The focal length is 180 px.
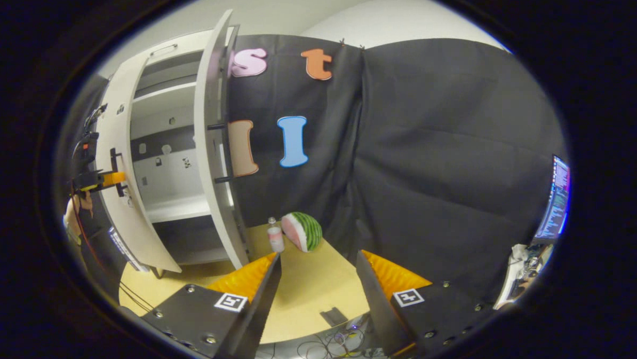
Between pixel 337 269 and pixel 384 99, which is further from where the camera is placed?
pixel 384 99

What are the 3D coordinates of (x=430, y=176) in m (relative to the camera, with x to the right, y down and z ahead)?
(0.273, -0.012, 0.346)

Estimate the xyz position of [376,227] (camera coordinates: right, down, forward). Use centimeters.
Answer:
(20.5, 18.9, 54.9)

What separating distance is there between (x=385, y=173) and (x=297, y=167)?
264 millimetres

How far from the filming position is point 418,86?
32.1 centimetres

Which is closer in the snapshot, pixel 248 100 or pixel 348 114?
pixel 248 100

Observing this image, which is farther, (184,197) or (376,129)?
(376,129)

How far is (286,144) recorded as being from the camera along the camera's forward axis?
0.47 m

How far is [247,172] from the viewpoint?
44.3 cm

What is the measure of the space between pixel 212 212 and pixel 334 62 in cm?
57.9

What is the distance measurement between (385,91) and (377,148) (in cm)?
20.9

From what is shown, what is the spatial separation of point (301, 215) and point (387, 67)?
57.3cm

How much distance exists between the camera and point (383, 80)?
0.41 metres

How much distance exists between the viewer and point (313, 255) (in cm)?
36.4

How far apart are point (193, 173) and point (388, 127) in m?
0.55

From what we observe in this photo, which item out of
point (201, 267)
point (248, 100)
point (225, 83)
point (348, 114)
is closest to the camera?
point (225, 83)

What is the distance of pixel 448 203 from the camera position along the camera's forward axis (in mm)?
310

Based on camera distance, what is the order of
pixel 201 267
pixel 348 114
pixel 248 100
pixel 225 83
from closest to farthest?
1. pixel 225 83
2. pixel 201 267
3. pixel 248 100
4. pixel 348 114

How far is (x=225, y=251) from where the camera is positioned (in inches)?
9.75

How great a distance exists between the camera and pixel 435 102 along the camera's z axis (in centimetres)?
29.8

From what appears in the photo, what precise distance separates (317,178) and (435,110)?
16.48 inches

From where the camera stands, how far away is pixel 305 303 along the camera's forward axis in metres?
0.22

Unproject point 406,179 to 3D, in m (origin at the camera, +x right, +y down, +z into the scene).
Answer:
(0.236, -0.002, 0.412)
